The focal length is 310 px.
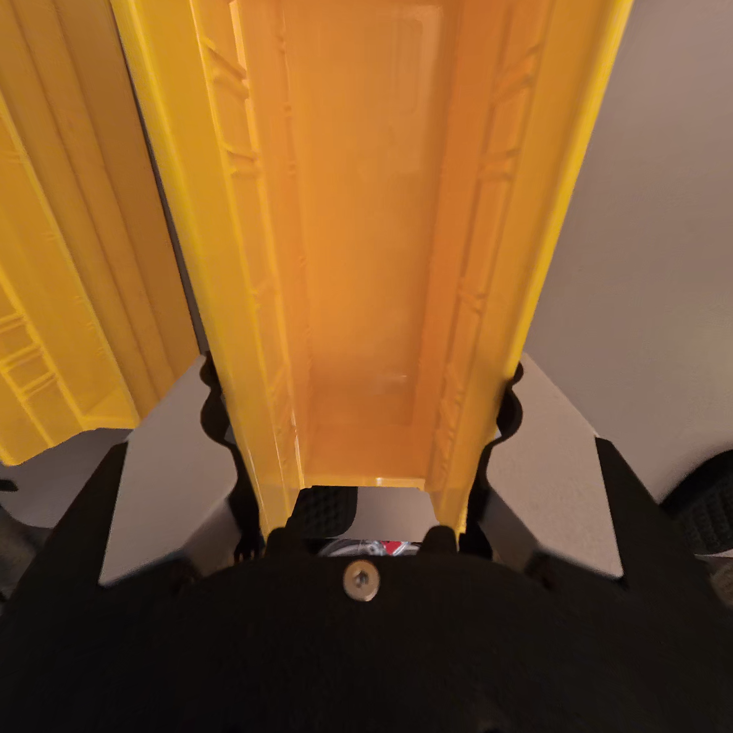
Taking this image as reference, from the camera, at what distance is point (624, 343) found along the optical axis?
0.895 ft

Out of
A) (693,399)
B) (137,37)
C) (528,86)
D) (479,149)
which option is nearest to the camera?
(137,37)

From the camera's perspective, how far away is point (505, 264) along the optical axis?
106 mm

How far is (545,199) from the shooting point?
0.286ft

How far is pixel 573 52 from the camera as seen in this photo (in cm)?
7.4

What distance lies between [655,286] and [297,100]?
29.0 cm

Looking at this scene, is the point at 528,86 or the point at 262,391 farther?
the point at 262,391

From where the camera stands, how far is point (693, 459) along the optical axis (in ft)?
1.133

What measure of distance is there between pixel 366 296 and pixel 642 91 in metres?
0.206

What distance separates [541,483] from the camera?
7.0cm

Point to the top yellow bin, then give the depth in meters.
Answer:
(365, 238), 0.186 meters

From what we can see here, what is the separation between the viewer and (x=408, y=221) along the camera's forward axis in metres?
0.181

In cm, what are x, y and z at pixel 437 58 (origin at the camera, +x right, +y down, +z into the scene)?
(3.3, -14.4, 14.4)

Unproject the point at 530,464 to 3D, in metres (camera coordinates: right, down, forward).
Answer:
(0.040, 0.024, 0.075)

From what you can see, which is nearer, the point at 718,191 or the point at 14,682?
the point at 14,682

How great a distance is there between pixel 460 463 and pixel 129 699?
137 mm

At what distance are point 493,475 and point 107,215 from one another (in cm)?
21.8

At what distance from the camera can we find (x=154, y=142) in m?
0.078
